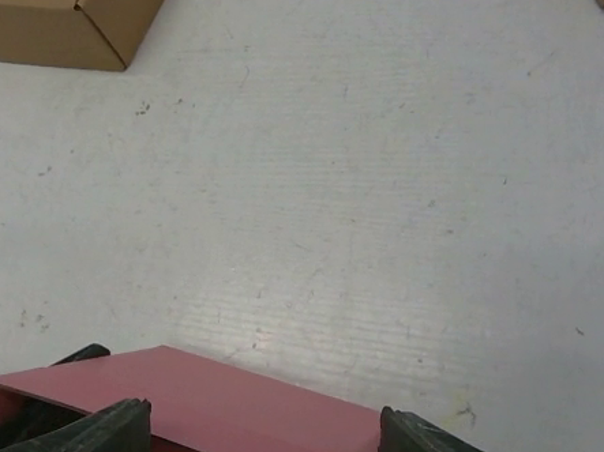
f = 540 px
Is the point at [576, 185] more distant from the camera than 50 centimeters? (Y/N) N
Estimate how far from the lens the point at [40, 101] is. I'd estimate 34.7 centimeters.
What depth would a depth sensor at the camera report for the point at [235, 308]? 27.1 centimeters.
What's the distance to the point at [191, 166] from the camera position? 30.4 centimeters, roughly.
